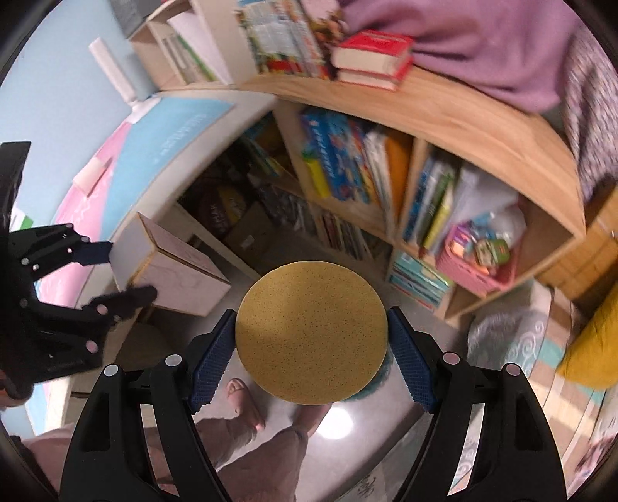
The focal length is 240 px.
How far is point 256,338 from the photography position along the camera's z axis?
102 mm

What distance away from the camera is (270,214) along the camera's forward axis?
101.2 cm

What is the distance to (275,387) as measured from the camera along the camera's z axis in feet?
0.308

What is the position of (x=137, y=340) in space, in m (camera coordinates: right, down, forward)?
(-0.763, 0.388, 0.772)

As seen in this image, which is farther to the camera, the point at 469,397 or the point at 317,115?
the point at 317,115

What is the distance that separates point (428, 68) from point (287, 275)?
19.64 inches

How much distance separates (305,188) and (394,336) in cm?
59.3

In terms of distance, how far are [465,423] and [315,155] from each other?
57.8cm

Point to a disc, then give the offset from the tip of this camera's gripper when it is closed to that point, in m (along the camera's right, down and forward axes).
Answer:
(311,333), offset (-0.002, 0.001, -0.026)

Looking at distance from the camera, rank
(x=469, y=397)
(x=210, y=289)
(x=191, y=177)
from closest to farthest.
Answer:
(x=469, y=397) < (x=210, y=289) < (x=191, y=177)

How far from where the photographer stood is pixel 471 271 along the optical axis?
43.0cm

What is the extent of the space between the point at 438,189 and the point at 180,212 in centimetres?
49.9

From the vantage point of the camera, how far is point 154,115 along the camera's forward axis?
0.442m

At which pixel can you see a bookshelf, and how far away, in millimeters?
[443,115], 272 millimeters

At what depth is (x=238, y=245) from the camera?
858 millimetres

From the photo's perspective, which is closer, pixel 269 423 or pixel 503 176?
pixel 503 176

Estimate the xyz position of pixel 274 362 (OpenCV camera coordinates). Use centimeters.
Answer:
(-1.7, 5.0, 9.7)

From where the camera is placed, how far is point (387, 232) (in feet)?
1.725

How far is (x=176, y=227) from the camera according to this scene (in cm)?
43.4
